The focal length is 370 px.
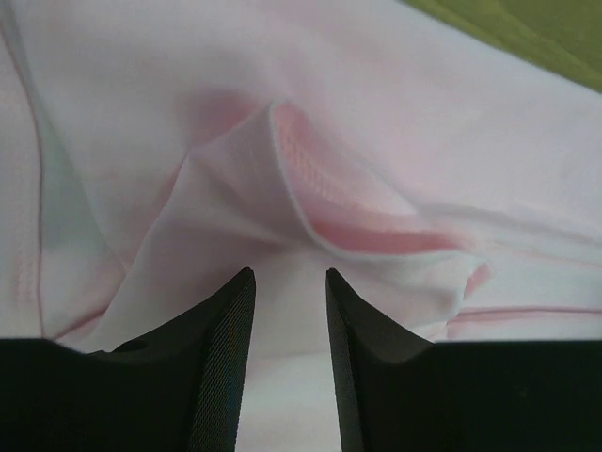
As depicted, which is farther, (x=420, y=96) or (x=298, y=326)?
(x=298, y=326)

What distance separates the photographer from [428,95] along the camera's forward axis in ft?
0.55

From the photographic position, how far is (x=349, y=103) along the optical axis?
155 mm

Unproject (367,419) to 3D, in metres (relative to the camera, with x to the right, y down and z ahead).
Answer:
(0.011, 0.031, 0.061)

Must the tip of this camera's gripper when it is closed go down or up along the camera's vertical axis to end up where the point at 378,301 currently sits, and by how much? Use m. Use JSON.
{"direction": "down", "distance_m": 0.022}

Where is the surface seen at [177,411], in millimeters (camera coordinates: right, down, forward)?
(-21, 30, 62)

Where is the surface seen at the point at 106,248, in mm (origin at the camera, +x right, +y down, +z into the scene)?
(-76, 6, 140)

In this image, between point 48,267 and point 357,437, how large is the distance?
127 mm

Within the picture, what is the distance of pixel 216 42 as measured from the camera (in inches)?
5.09

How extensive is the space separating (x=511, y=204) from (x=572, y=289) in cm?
11.8

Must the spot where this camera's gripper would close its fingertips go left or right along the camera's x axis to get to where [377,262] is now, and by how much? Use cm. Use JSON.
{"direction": "right", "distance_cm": 4.3}

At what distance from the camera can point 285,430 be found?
0.22 meters

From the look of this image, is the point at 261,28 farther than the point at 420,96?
No

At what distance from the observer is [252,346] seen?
0.18m

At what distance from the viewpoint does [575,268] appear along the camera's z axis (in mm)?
267

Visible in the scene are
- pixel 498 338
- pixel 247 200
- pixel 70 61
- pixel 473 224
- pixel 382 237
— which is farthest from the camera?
pixel 498 338

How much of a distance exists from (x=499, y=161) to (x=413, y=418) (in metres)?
0.19

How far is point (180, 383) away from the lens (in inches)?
2.48

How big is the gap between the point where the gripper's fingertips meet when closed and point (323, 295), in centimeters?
4.4

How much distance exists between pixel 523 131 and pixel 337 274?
0.14 m

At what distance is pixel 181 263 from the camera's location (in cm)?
15.3

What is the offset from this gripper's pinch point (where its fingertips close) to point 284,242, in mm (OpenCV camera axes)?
(-3, -11, 17)

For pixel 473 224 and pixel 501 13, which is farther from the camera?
pixel 473 224

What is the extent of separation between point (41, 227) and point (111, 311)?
4.1 cm

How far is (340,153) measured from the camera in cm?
16.0

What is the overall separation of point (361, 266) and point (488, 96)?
10.5 centimetres

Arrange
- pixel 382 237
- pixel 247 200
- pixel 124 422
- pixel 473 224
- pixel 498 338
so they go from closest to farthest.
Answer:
pixel 124 422 < pixel 247 200 < pixel 382 237 < pixel 473 224 < pixel 498 338
